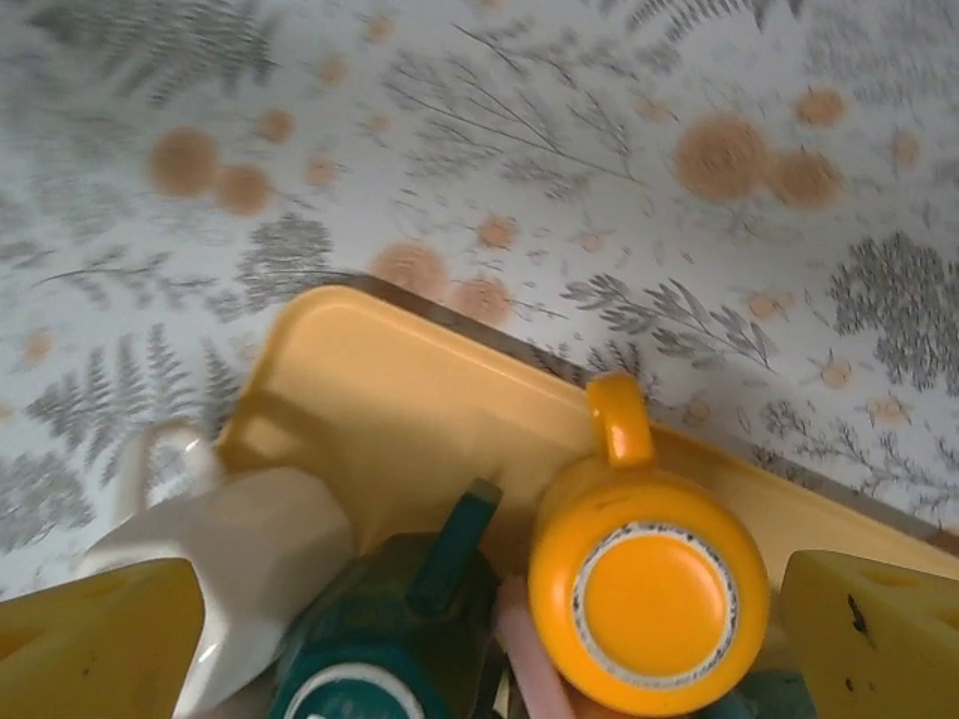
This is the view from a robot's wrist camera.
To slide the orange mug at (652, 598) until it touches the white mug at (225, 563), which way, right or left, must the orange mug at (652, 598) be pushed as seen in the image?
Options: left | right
left
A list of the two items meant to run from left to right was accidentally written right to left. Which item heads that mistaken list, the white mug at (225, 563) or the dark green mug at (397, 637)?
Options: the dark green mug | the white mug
the dark green mug
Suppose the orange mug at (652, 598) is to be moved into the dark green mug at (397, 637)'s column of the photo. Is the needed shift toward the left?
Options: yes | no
yes
